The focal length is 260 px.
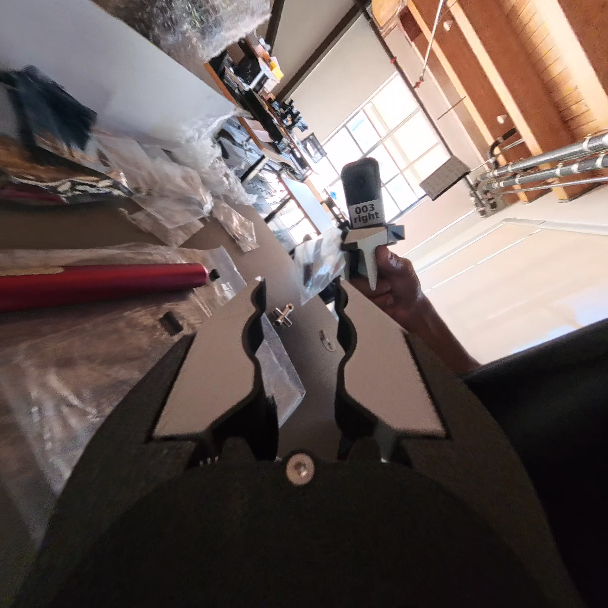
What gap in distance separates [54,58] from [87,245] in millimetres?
120

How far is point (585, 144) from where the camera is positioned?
2.287 meters

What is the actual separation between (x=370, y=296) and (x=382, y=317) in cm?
19.8

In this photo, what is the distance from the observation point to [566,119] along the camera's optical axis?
3.092 m

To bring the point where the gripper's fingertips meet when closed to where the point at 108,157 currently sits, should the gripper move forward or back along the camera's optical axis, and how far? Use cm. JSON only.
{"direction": "forward", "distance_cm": 3.5}

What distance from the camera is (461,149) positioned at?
4963 mm

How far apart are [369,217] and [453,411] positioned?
11.79 inches

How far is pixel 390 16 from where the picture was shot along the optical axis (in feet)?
14.141

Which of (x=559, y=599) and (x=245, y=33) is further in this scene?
(x=245, y=33)

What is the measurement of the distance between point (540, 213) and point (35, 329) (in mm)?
5132

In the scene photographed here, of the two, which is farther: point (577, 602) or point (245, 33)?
point (245, 33)

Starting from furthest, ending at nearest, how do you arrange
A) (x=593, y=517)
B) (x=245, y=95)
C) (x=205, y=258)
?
(x=245, y=95) > (x=205, y=258) > (x=593, y=517)

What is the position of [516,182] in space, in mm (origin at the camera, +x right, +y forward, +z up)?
(3066, 3690, 1761)

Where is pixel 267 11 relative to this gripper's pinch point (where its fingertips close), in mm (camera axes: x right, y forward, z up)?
(-42, 141, 323)

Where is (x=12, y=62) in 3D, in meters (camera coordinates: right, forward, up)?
(-0.173, 0.152, 0.144)

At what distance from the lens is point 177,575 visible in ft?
0.128

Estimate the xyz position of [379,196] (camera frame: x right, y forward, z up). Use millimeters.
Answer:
(92, 312, 132)

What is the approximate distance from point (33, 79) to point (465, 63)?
5.821 m

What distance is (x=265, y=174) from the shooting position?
4.242m

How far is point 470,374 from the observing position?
0.278 metres

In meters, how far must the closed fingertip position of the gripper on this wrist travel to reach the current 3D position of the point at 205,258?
0.136

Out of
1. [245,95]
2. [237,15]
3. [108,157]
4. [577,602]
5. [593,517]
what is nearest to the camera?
[577,602]

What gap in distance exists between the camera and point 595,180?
2.464m

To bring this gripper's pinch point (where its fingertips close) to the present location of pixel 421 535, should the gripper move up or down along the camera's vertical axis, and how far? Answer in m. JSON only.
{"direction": "down", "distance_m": 0.053}

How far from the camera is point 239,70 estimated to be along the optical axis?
3554 mm

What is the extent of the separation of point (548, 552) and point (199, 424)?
2.84 inches
